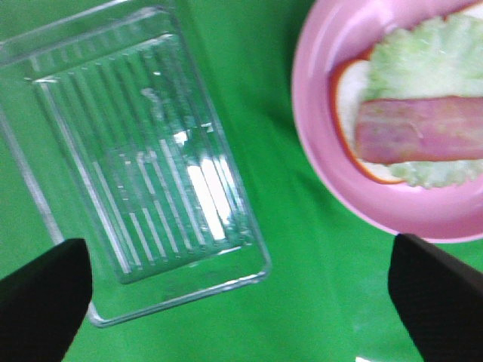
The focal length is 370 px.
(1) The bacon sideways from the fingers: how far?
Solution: right 0.133 m
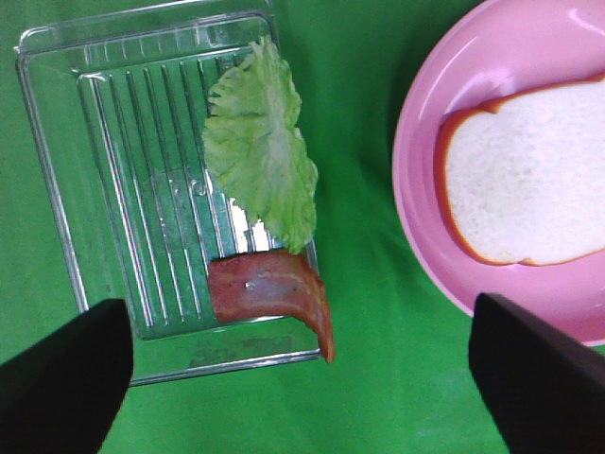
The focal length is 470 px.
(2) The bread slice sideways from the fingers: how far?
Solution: right 0.126 m
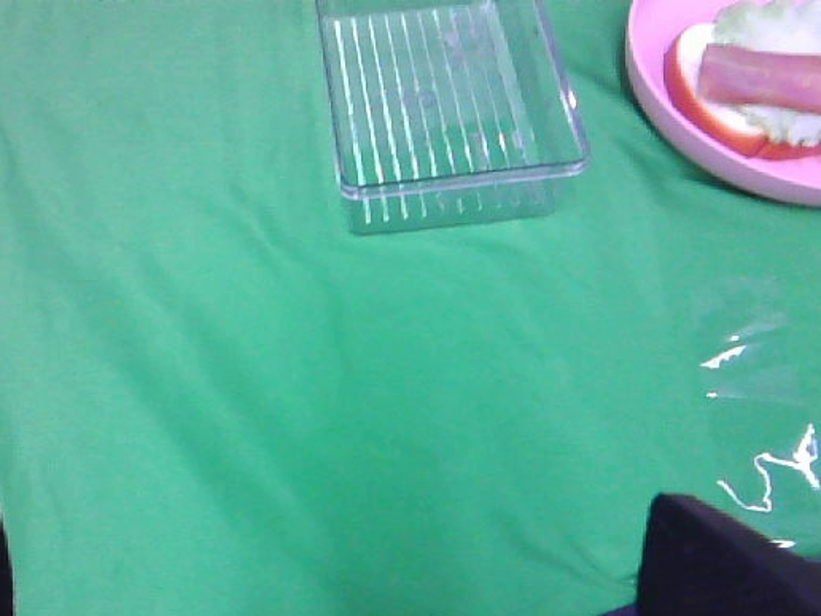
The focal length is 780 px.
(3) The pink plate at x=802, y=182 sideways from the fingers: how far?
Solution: right 0.261 m
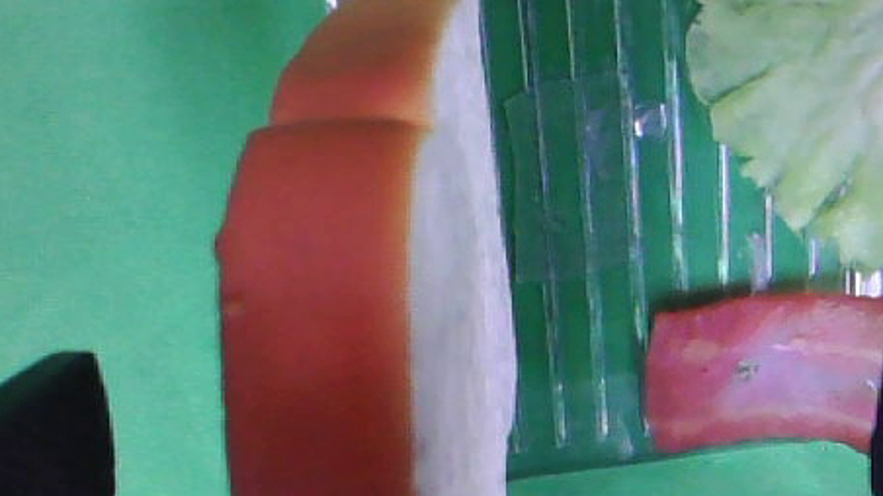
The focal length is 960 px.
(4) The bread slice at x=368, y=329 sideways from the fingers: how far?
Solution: left 0.013 m
